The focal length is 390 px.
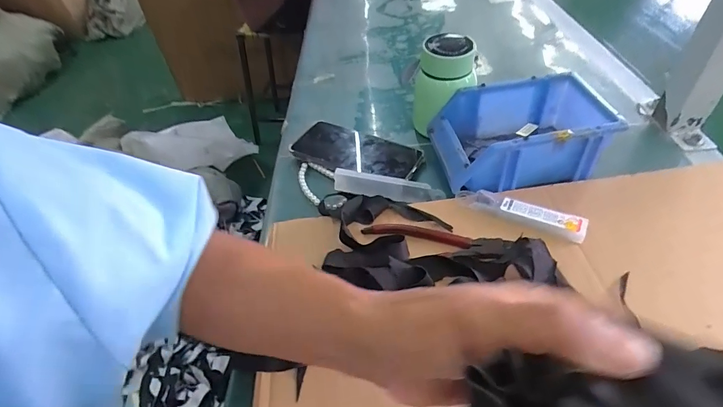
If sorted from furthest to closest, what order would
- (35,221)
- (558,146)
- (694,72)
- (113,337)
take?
(694,72)
(558,146)
(113,337)
(35,221)

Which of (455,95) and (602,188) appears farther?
(455,95)

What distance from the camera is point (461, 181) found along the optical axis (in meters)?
0.415

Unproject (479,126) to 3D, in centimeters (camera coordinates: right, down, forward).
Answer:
(15.4, -10.1, 50.1)

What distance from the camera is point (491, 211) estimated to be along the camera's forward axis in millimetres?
397

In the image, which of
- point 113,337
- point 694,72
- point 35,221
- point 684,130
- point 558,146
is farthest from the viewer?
point 684,130

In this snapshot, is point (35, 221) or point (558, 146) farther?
point (558, 146)

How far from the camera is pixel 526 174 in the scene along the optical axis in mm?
414

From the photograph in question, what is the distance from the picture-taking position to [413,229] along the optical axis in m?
0.386

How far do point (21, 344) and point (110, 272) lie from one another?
45mm

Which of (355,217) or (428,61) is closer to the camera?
(355,217)

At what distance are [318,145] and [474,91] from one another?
0.685 feet

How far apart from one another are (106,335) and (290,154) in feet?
1.124

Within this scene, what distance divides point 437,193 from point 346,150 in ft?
0.441

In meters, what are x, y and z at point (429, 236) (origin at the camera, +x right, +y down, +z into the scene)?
(0.068, 0.033, 0.381)

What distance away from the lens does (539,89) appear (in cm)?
47.6

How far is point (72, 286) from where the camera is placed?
7.56 inches

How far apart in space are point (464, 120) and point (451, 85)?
0.048 metres

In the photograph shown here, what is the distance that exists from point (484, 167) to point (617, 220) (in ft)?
0.535

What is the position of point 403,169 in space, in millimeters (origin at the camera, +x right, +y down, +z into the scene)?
(51, -42, 472)

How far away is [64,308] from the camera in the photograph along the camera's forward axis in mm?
191

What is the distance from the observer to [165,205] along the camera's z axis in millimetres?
252

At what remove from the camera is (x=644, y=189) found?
0.412 metres
